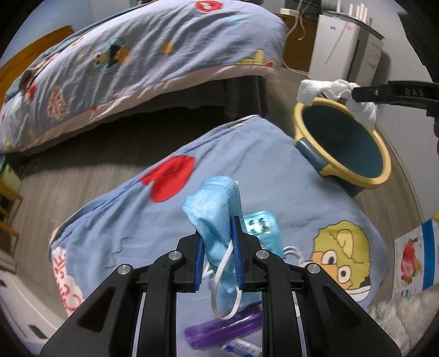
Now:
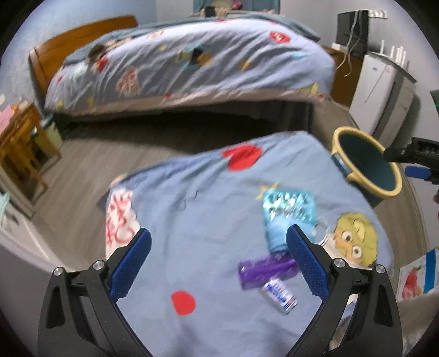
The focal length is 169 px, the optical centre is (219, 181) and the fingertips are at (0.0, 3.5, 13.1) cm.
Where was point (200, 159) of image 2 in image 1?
[119, 195]
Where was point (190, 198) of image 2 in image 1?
[116, 252]
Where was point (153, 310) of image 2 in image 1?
out of view
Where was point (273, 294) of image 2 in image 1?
[236, 353]
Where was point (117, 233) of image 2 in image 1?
[66, 301]
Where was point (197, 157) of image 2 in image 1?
[115, 191]
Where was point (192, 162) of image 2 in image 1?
[111, 200]
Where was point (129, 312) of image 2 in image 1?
out of view
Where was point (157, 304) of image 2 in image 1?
out of view
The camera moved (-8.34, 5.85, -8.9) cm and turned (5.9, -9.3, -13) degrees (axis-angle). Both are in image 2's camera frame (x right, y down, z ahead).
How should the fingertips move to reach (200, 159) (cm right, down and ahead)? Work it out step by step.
In image 1: (119, 195)
Lens distortion: too large to triangulate
Estimated depth ≈ 34.0 cm
Right of the camera = (x - centre x) · depth / focal length = (200 - 219) · 34.0 / 169 = -3.8 cm
Down from the camera = (y - centre y) · depth / focal length = (159 - 181) · 34.0 / 169 = -4.4 cm
Offset = (right, down, depth) - fingertips = (-3.8, -4.4, 34.0) - (0.0, 3.5, 13.1) = (-3.8, -7.9, 20.9) cm
Would closing now pinch that exact spot? no
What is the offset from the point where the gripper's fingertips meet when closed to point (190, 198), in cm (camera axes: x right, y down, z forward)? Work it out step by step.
In image 1: (116, 252)
Lens distortion: too large to triangulate
Estimated depth ≈ 29.6 cm
Right of the camera ≈ -5.2 cm
Down from the camera ≈ 3.1 cm
Offset = (right, down, depth) - fingertips = (-5.2, 3.1, 29.6) - (0.0, 3.5, 13.1) = (-5.2, -0.4, 16.5) cm
Would closing now pinch that exact spot? no
